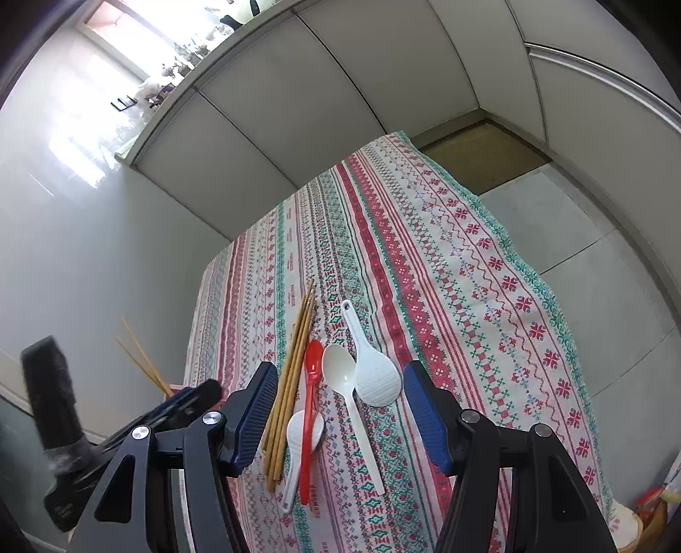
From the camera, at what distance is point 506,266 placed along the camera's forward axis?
225mm

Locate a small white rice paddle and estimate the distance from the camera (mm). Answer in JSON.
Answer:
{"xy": [298, 438], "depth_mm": 256}

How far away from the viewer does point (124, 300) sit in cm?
56.2

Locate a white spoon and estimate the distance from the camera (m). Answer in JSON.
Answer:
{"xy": [345, 383], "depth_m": 0.259}

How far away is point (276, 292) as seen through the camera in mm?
419

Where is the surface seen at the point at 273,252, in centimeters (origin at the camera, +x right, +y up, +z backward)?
(-13.0, 8.8, -48.3)

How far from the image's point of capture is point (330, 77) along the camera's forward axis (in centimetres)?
62.2

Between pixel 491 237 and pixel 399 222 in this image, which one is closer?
pixel 491 237

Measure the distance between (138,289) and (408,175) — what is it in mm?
779

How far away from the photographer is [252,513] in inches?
9.56

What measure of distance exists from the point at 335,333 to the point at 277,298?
142 mm

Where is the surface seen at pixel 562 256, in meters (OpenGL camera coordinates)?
(0.522, 0.100, -0.452)

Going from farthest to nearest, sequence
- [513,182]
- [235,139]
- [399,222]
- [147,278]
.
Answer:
[235,139], [147,278], [513,182], [399,222]

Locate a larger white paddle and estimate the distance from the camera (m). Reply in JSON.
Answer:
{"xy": [375, 370], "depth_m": 0.250}

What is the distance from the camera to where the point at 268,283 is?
17.47 inches

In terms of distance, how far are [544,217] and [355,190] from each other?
0.518 m

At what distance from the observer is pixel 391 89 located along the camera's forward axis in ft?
2.207

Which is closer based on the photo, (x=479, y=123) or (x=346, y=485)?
(x=346, y=485)

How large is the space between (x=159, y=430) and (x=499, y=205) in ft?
2.670

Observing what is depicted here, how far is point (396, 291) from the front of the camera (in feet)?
0.957

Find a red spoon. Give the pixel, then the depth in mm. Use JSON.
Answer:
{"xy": [308, 411], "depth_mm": 266}
